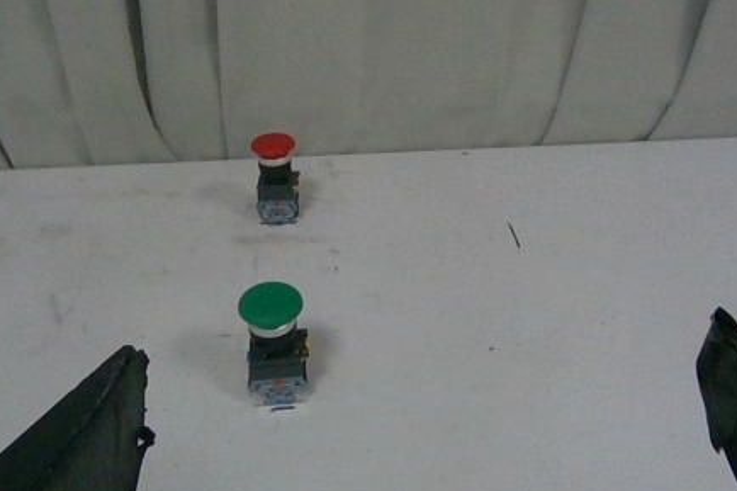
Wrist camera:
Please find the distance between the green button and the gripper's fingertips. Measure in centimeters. 30.3
